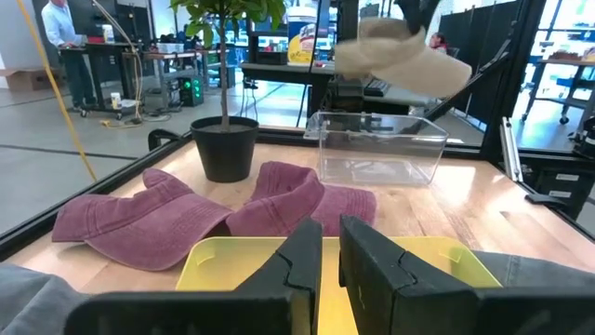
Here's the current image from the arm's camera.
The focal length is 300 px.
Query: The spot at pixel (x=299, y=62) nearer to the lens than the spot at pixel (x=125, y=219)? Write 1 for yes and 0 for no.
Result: 0
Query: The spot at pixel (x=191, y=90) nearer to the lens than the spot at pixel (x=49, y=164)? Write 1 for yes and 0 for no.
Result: 0
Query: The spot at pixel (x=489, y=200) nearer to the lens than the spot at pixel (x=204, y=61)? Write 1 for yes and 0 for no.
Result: 1
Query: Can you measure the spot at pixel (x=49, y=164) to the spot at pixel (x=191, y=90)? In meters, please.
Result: About 2.4 m.
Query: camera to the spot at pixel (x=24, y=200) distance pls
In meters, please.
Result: Depth: 2.2 m.
